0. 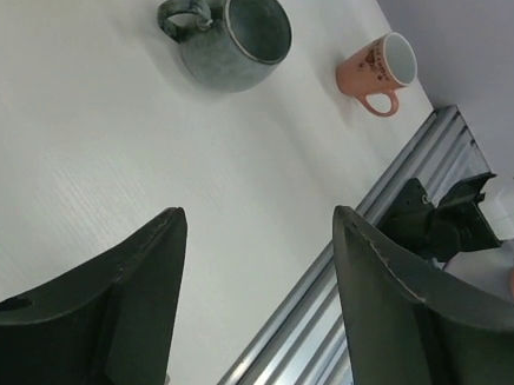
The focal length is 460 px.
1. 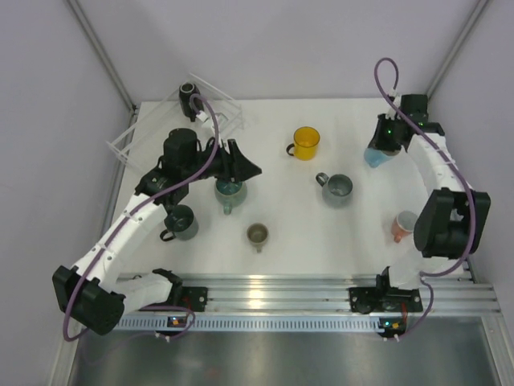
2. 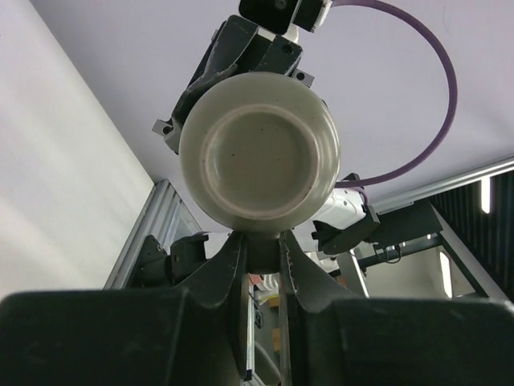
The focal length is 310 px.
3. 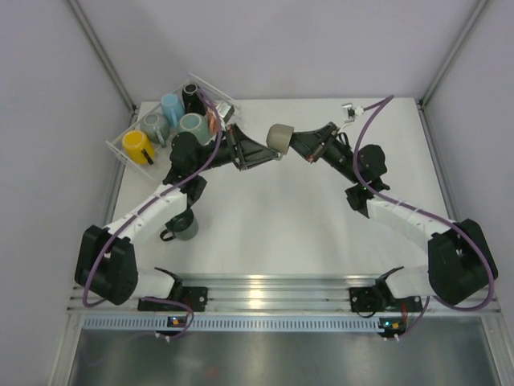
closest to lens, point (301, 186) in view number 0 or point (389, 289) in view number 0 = point (389, 289) in view number 0
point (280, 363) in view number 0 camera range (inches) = 19.1
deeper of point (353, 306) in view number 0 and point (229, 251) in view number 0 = point (229, 251) in view number 0
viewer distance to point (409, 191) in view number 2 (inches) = 34.9
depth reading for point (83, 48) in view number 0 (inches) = 15.7
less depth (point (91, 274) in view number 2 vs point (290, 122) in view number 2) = point (290, 122) in view number 2
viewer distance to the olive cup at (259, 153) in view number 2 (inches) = 4.2
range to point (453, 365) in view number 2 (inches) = 1.1
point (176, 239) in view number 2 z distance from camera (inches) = 30.6
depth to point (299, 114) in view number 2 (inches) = 4.1
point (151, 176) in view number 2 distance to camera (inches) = 32.6
